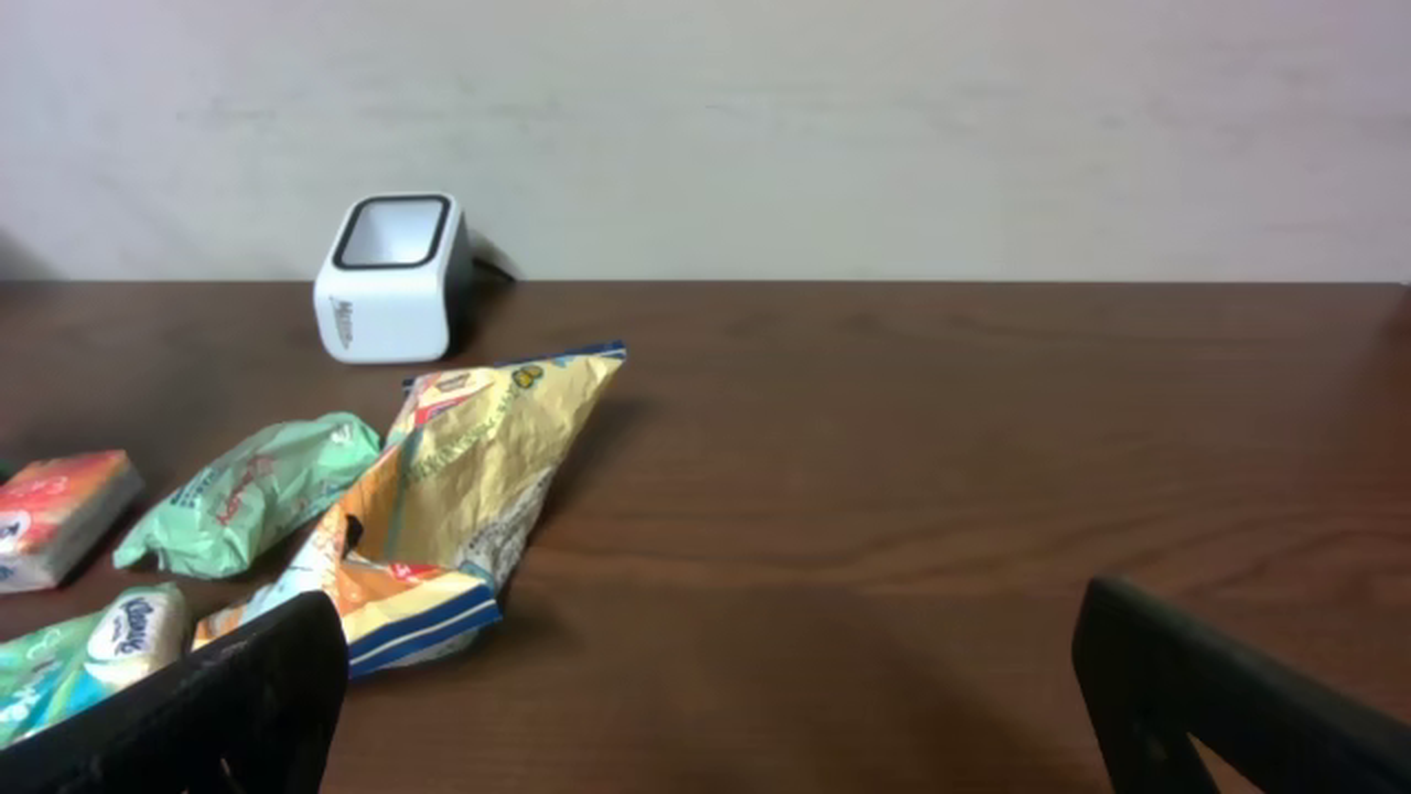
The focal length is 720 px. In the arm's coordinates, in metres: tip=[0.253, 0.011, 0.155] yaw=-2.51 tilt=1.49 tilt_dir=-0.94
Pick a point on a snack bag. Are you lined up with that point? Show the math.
Snack bag: pixel (464, 497)
Going straight down, the gripper lands: below the image
Gap right in the image: about -0.108 m
Gap up in the image: about 0.184 m
Image right, in the arm's axes = (cos(yaw), sin(yaw)) = (cos(-2.51), sin(-2.51)) = (-0.807, -0.590)
Image up, in the arm's axes = (-sin(yaw), cos(yaw)) = (0.590, -0.807)
Move = gap right * image right + gap up * image up = -0.108 * (-0.807, -0.590) + 0.184 * (0.590, -0.807) = (0.196, -0.085) m
New position = tip + move = (0.253, 0.011) + (0.196, -0.085) = (0.449, -0.074) m
Distance to move = sqrt(0.196^2 + (-0.085)^2) = 0.214 m
Lined up (within 0.02 m)? 0.214 >= 0.02, so no
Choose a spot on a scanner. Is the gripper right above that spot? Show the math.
Scanner: pixel (391, 279)
Going straight down, the gripper lands: below the image
Gap right in the image: about -0.213 m
Gap up in the image: about 0.386 m
Image right, in the arm's axes = (cos(yaw), sin(yaw)) = (cos(-2.51), sin(-2.51)) = (-0.807, -0.590)
Image up, in the arm's axes = (-sin(yaw), cos(yaw)) = (0.590, -0.807)
Move = gap right * image right + gap up * image up = -0.213 * (-0.807, -0.590) + 0.386 * (0.590, -0.807) = (0.400, -0.186) m
New position = tip + move = (0.253, 0.011) + (0.400, -0.186) = (0.653, -0.175) m
Distance to move = sqrt(0.400^2 + (-0.186)^2) = 0.441 m
Lined up (within 0.02 m)? 0.441 >= 0.02, so no
